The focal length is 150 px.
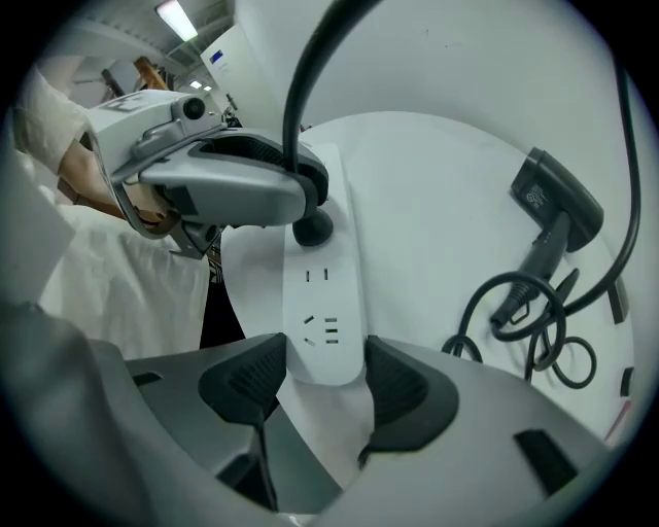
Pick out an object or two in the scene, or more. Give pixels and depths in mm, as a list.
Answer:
- white power strip (321, 309): 97 mm
- white table (432, 165): 174 mm

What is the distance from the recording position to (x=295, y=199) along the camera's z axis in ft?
0.203

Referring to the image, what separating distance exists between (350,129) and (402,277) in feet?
1.184

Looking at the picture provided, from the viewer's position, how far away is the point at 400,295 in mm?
118

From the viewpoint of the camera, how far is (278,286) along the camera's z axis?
0.507ft

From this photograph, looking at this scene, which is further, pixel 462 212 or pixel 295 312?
pixel 462 212

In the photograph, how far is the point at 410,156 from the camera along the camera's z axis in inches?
7.55

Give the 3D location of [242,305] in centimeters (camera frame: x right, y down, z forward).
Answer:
(-9.7, 4.8, 15.7)

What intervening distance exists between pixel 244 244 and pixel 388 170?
22.5 cm

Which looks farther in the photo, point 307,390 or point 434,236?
point 434,236

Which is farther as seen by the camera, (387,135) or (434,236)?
(387,135)

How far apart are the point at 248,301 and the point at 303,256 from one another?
9.3 cm

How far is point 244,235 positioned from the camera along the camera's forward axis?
21.1 cm

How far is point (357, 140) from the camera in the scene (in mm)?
252

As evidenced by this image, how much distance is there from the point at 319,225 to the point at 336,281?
0.041 m

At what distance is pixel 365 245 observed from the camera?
5.81 inches

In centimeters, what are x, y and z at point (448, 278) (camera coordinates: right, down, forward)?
(10.0, 1.4, 11.2)

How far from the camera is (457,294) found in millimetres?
104
